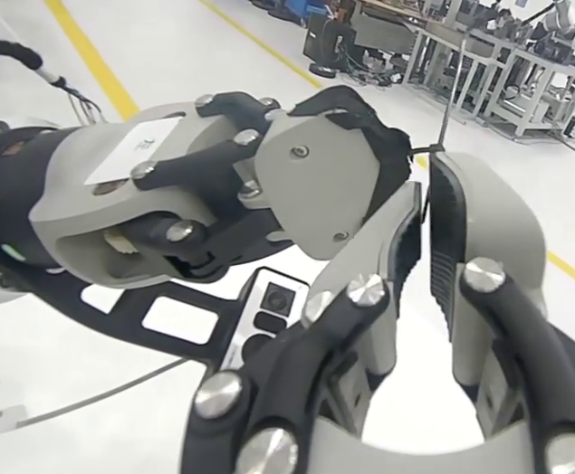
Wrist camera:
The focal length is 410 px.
Looking at pixel <465, 136> and pixel <250, 310>, what sits nearer the lens is pixel <250, 310>.
From the camera, pixel <363, 169> is more distant than pixel <376, 262> by 4.4 cm.
The camera sees pixel <158, 407> at a depth of 42.1 cm.
Pixel <253, 80> appears at a camera distance of 314.6 cm.
